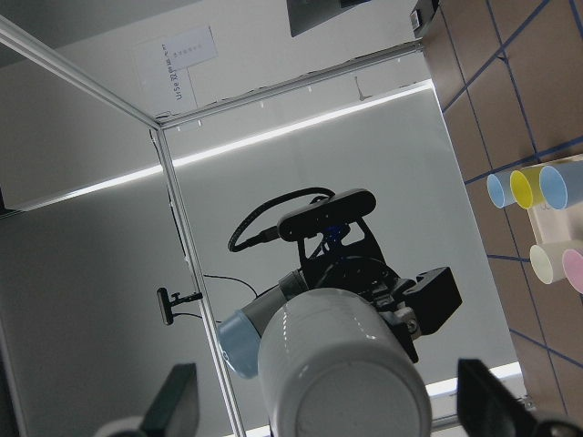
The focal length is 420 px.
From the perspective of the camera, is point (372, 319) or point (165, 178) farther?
point (165, 178)

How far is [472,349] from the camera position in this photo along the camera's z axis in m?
2.346

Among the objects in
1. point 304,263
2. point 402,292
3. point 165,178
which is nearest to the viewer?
point 402,292

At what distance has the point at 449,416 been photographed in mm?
1361

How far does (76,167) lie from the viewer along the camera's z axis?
263.1cm

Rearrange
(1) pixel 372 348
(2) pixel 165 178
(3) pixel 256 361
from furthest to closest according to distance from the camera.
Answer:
(2) pixel 165 178
(3) pixel 256 361
(1) pixel 372 348

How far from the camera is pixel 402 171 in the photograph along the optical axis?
2.419 metres

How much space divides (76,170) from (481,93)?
241.0cm

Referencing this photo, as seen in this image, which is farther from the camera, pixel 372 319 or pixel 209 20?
pixel 209 20

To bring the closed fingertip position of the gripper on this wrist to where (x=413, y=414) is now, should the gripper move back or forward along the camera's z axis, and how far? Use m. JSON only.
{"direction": "forward", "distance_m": 0.036}

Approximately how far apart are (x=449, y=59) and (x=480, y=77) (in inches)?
7.31

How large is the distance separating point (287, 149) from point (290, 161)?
0.072 meters

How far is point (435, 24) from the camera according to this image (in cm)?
119.2

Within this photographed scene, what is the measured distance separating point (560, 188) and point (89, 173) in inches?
101.35

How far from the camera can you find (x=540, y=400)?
4.038 feet

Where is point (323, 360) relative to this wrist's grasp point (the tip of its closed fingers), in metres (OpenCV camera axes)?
(0.002, 0.007, 0.034)

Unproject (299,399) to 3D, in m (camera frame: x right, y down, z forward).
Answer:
(0.003, 0.082, 0.192)

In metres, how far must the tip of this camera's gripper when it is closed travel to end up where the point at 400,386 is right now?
0.055

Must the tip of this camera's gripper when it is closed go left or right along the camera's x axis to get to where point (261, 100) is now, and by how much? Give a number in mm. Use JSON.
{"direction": "left", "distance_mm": 119}

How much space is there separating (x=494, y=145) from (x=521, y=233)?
0.228 meters

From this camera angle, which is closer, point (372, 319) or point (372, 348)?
point (372, 348)

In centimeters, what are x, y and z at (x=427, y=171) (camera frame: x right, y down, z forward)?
(76.2, -26.7, 240.6)

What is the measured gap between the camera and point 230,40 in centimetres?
262.0

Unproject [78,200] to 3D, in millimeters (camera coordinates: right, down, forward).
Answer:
(-1325, -110, 2614)

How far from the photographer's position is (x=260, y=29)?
2603 mm

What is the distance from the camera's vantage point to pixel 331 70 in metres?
1.395

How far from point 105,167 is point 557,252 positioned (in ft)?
8.191
